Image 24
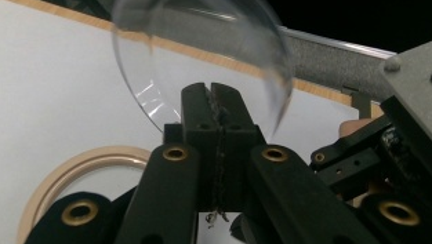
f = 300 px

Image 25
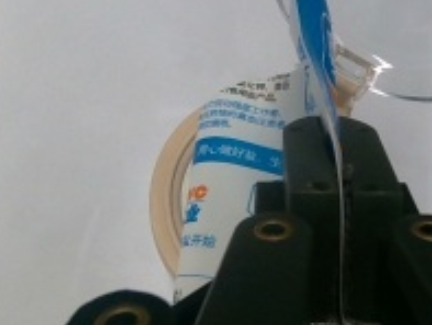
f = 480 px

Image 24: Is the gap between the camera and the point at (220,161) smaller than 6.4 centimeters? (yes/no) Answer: no
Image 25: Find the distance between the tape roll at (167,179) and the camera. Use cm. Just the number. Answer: 15.6
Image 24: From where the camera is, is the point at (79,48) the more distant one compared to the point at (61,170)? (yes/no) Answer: yes
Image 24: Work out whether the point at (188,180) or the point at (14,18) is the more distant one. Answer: point at (14,18)
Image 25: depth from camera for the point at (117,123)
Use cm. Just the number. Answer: 25.8
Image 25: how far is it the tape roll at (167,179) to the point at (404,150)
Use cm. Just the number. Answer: 16.8
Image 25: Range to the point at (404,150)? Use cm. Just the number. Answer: 26.7
